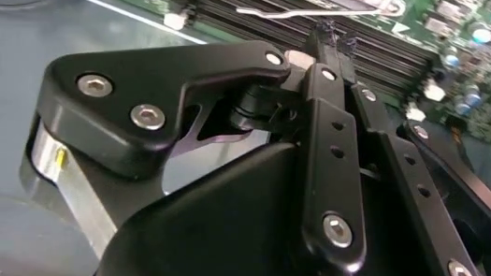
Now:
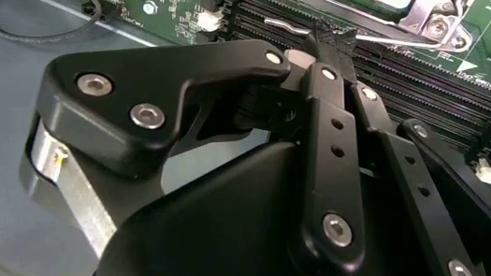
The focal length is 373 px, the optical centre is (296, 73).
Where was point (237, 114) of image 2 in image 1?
on the gripper
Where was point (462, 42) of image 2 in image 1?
[397, 8]
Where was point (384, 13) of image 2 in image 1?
out of view
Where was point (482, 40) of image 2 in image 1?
[412, 6]
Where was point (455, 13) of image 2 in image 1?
out of view
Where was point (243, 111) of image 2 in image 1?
on the gripper
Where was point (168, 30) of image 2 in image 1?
out of view
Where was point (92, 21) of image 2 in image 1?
out of view
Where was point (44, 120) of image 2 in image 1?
on the gripper
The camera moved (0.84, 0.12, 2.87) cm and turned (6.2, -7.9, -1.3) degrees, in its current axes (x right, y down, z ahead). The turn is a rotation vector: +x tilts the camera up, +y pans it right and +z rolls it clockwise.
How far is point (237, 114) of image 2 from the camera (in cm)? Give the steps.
Match in image 1: it moves with the camera, so can't triangulate
Estimated depth: about 11.2 cm
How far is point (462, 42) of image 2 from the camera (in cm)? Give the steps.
Match in image 1: (397, 8)
Lens distortion: small
Without the rotation = (397, 8) rotated by (-6.2, 7.9, 1.3) degrees = (454, 50)
Shift in x = 454 - 462 = -8 px, too small to triangulate
Estimated depth: about 15.8 cm
